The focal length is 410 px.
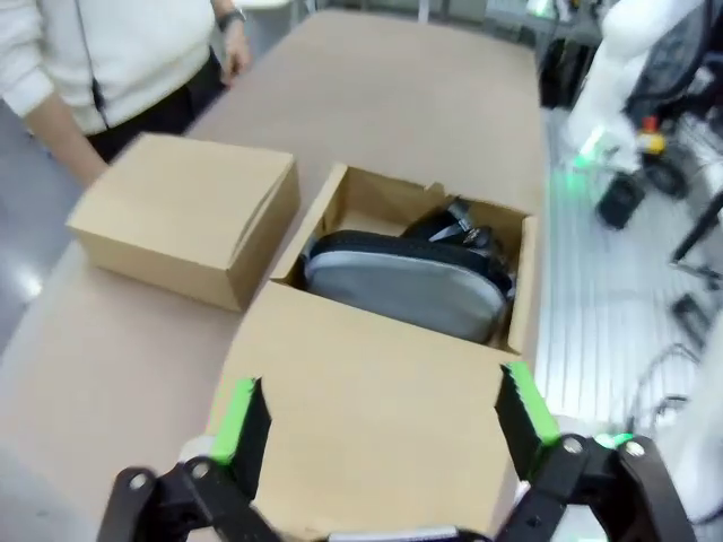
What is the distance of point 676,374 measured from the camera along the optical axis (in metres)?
0.56

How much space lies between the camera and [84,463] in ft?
1.11

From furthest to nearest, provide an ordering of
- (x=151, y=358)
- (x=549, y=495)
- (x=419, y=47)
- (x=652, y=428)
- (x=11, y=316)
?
(x=11, y=316)
(x=419, y=47)
(x=652, y=428)
(x=151, y=358)
(x=549, y=495)

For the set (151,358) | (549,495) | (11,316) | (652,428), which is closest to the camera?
(549,495)

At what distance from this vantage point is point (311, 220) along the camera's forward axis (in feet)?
1.39

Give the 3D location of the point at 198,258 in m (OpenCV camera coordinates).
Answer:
(-0.161, -0.019, 0.384)

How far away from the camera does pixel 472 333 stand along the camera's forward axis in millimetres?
404

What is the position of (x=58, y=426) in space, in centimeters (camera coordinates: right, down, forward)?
(-34.9, 17.2, 35.7)

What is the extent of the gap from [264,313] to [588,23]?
2.15 metres

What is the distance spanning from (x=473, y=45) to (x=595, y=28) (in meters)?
1.27

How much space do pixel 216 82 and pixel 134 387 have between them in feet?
2.24

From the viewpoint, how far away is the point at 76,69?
0.51 m

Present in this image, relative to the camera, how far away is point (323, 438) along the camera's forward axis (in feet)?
1.00

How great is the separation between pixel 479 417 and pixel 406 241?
0.18 m

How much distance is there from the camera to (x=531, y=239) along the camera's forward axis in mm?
425

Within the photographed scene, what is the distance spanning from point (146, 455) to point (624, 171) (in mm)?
1075

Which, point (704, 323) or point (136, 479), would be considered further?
point (704, 323)

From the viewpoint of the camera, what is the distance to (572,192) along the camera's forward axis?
80.1 cm

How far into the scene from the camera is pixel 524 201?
22.51 inches

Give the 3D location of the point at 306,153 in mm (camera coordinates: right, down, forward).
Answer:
(-84, -191, 610)

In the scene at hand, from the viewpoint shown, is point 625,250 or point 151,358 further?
point 625,250

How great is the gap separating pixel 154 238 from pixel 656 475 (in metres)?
0.44

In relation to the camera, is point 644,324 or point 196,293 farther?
point 644,324
